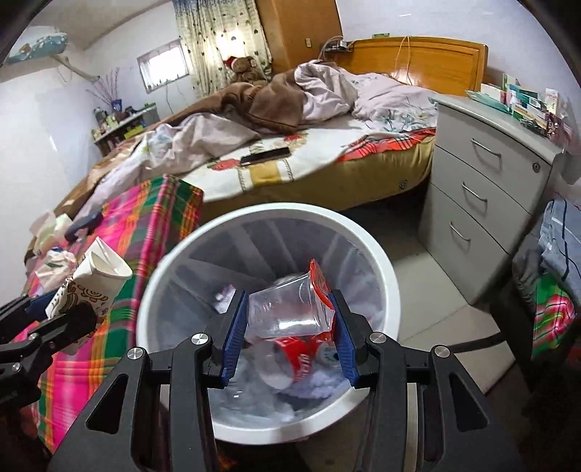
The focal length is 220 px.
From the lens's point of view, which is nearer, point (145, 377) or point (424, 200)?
point (145, 377)

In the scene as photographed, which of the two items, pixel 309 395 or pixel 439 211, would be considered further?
pixel 439 211

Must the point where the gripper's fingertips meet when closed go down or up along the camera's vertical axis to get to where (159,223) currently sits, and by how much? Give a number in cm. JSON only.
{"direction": "up", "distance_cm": 6.5}

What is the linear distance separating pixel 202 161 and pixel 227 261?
586 millimetres

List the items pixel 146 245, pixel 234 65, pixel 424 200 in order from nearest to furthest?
pixel 146 245, pixel 424 200, pixel 234 65

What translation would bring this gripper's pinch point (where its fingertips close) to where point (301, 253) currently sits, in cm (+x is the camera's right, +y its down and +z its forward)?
(2.1, -2.0, 16.0)

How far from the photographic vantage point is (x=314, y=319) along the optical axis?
0.355 ft

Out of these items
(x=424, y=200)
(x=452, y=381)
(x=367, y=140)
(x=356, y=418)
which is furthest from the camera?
(x=424, y=200)

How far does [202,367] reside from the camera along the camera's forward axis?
0.215 ft

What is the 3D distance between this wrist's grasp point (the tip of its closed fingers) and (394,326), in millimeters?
80

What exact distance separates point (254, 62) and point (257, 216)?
8.305ft

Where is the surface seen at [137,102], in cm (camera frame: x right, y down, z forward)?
(-176.9, -165.8, 186.4)

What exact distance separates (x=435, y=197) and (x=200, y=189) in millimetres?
716

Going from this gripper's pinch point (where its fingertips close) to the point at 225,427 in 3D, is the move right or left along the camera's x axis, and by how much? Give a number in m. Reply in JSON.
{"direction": "left", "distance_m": 0.039}

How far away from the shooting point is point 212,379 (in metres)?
0.06

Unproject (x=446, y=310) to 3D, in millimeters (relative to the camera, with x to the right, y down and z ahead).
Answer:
(545, 233, 583)

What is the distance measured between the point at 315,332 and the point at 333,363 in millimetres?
122

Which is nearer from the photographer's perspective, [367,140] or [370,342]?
[370,342]

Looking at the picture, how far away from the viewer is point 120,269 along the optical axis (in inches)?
4.85

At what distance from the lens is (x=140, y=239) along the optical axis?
288 mm

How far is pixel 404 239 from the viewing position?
2.717ft

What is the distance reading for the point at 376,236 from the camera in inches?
34.34

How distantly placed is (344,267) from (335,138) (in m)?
0.59

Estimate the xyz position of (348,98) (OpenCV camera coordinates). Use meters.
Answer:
(0.280, -0.626, 0.808)

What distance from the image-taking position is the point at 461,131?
40.5cm

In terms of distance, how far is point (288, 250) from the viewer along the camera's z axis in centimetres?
29.3

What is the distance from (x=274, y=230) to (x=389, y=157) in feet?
1.67
